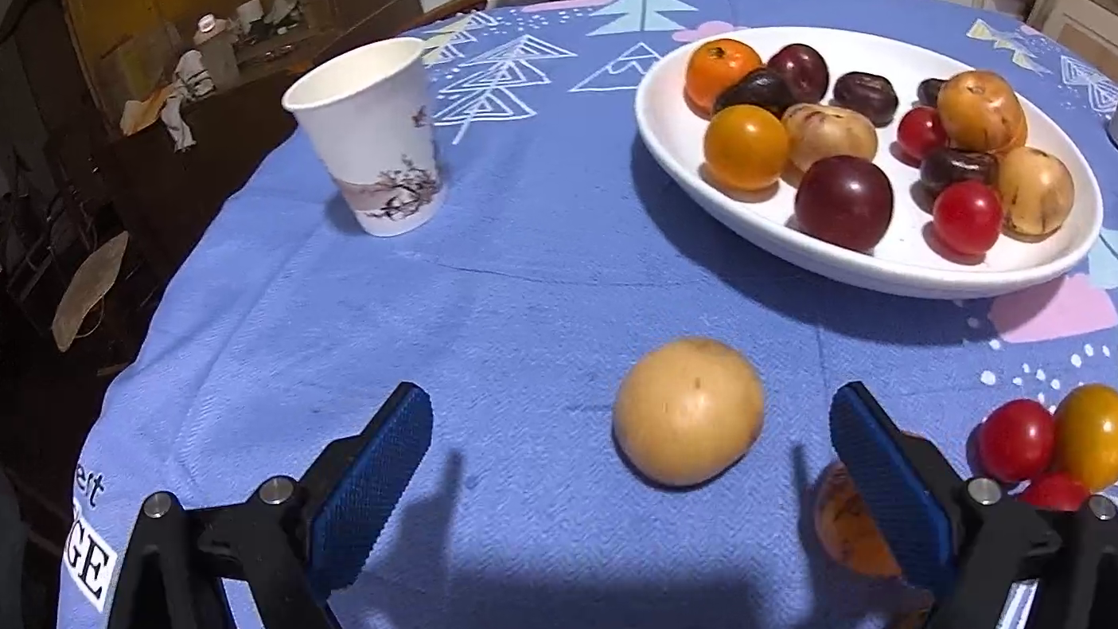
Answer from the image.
In a vertically flipped version of this photo, is the paper cup on the left or right?

Left.

If you faced the camera, which of your ears, right or left, would be nearer to the paper cup?

Right.

If the tan round fruit at column 688, row 412 and the paper cup were towed in a line straight toward the camera, would the tan round fruit at column 688, row 412 be in front?

Yes.

Rebuilding this photo as paper cutout layers, should the tan round fruit at column 688, row 412 be placed in front of the paper cup?

Yes.

If only the right half of the picture were blacked out, would the brownish-orange fruit at column 843, row 524 be mostly blacked out too?

Yes.

